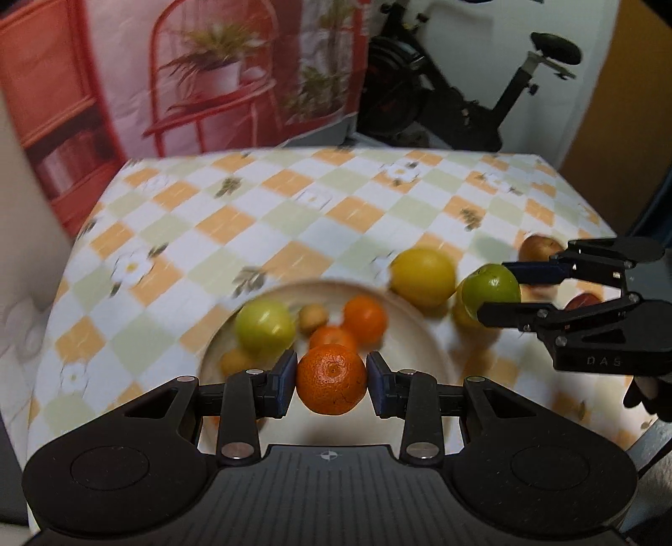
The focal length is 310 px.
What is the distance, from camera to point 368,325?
24.8 cm

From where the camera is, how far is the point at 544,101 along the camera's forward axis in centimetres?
100.9

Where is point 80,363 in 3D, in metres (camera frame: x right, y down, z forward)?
(-0.249, 0.079, 0.234)

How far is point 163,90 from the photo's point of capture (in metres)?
0.58

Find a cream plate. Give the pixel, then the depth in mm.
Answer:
(420, 336), 259 mm

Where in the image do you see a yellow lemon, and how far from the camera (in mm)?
(423, 277), 271 mm

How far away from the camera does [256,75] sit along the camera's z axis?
30.32 inches

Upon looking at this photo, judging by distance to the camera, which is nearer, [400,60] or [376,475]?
[376,475]

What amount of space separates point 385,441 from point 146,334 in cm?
23.4

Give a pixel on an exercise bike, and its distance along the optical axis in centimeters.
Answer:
(459, 98), 95.8 centimeters

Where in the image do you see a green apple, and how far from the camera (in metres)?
[265,326], 0.228 metres

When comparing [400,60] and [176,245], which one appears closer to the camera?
[176,245]

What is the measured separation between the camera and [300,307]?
0.917 ft

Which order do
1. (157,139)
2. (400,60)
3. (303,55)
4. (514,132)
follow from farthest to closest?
(514,132) → (400,60) → (303,55) → (157,139)

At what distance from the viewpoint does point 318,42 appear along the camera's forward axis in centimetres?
86.1

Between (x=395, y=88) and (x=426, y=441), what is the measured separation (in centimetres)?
146.2

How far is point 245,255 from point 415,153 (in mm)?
355

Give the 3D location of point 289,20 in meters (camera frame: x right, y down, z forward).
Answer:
(-0.123, -0.808, 0.709)

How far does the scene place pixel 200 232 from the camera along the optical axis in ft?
1.15

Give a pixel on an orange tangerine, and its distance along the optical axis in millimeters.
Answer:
(332, 378), 141 millimeters

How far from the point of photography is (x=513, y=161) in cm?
54.1

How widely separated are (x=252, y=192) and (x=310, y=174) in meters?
0.09
